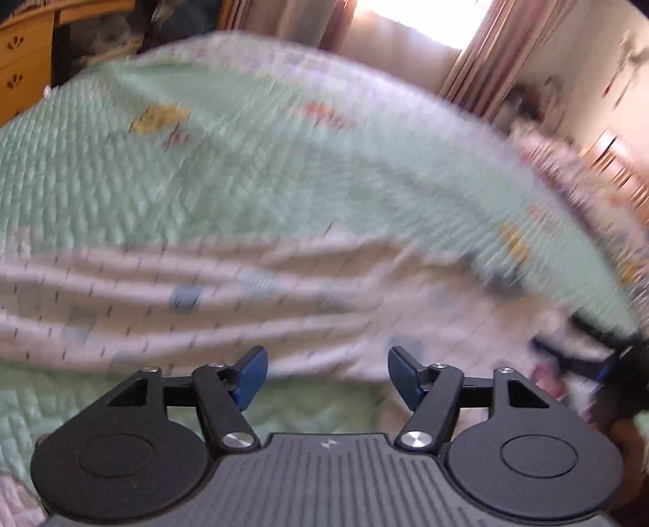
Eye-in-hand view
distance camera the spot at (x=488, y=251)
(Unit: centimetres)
38.7 cm.

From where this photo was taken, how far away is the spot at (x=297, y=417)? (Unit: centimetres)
17.2 cm.

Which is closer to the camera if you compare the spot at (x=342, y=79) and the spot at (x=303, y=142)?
The spot at (x=303, y=142).

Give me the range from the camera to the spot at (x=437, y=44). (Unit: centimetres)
157.0 cm.

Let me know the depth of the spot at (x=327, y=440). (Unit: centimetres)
6.0 cm.

